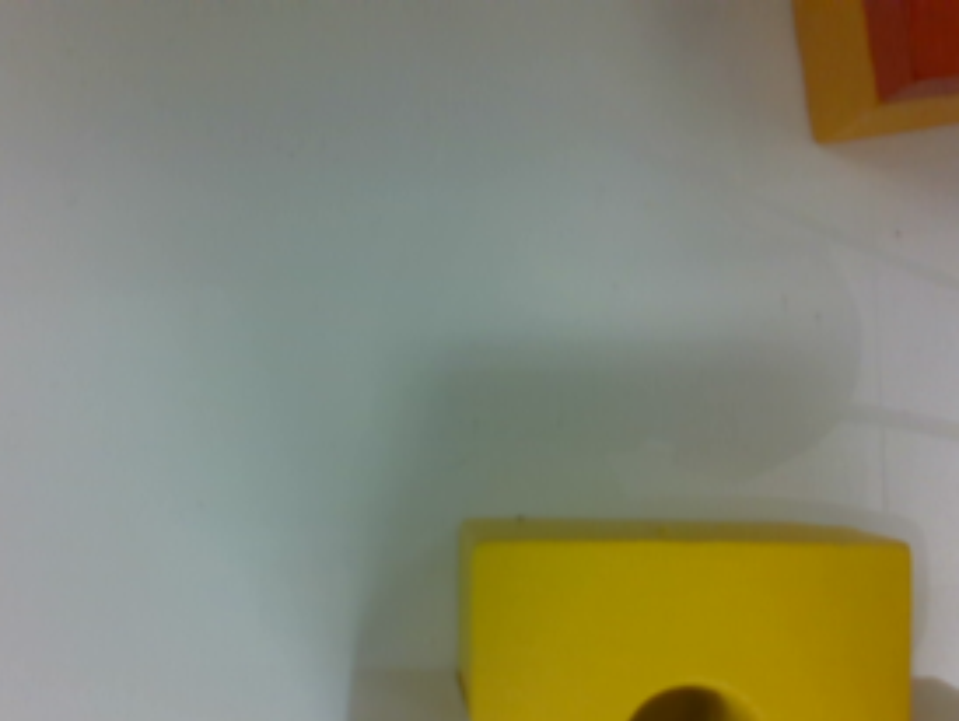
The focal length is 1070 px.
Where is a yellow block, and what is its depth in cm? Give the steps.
Pixel: (673, 680)
Edge pixels: (463, 680), (908, 680)
Span in pixels = 908 − 463 = 445 px
Actual span ≈ 5.0 cm
Depth = focal length × actual span / span in pixels = 1070 × 5.0 / 445 = 12.0 cm
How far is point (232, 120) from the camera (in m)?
0.149
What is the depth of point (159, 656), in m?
0.150
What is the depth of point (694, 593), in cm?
12.1
